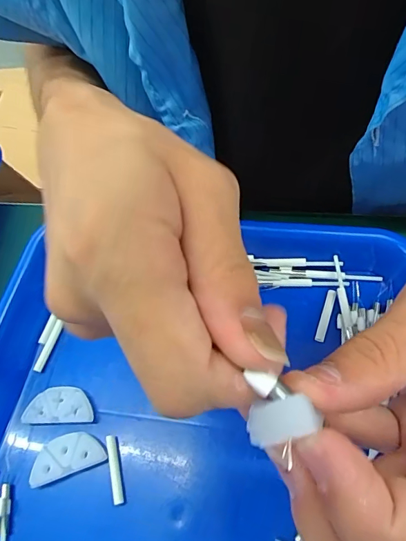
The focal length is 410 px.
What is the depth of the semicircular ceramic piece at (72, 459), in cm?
21.5
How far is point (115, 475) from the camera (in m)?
0.209
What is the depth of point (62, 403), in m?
0.225
